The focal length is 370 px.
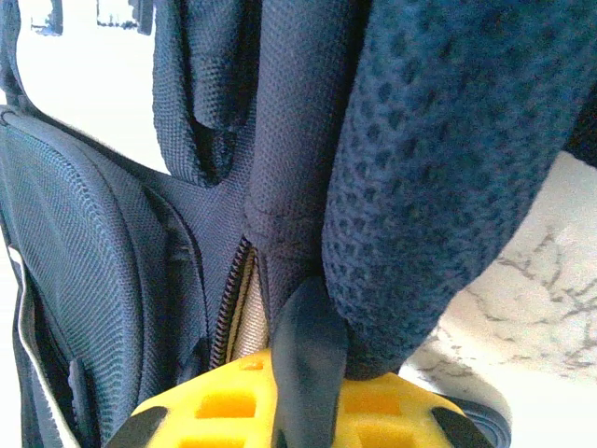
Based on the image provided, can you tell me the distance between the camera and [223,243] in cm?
11.0

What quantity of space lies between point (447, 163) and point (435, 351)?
0.216ft

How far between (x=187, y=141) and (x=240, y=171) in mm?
16

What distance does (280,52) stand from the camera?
0.063m

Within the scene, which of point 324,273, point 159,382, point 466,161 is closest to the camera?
point 466,161

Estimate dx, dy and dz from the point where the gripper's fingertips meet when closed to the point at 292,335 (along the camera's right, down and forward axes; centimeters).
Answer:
(-0.2, -1.6, -2.6)

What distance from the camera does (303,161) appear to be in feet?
0.225

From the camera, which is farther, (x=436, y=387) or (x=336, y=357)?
(x=436, y=387)

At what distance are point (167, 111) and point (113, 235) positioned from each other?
5.1 cm

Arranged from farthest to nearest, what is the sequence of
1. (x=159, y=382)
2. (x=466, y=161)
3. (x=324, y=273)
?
(x=159, y=382) → (x=324, y=273) → (x=466, y=161)

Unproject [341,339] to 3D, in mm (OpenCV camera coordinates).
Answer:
(8, 21, 68)

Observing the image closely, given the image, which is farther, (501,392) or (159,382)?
(159,382)

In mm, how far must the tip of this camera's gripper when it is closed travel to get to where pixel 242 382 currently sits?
24

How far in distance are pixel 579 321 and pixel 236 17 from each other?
0.095 meters

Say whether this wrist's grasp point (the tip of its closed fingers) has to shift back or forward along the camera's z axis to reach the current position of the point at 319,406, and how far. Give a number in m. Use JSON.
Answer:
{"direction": "back", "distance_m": 0.032}

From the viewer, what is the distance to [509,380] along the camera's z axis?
0.289 ft

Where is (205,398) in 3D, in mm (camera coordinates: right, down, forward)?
(-18, 33, 71)

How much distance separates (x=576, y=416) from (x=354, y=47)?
89 mm

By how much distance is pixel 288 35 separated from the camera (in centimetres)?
6.1

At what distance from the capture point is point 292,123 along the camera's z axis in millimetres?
66

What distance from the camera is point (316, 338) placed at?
0.221ft

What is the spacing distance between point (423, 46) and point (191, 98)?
0.182ft

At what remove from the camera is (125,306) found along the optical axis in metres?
0.117

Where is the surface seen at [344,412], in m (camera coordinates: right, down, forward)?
(0.008, 0.032, 0.063)

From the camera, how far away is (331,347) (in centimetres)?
6.7

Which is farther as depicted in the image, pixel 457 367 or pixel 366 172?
pixel 457 367

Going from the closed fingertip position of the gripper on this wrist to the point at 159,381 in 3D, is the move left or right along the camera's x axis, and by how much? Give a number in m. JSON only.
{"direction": "left", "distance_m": 0.047}
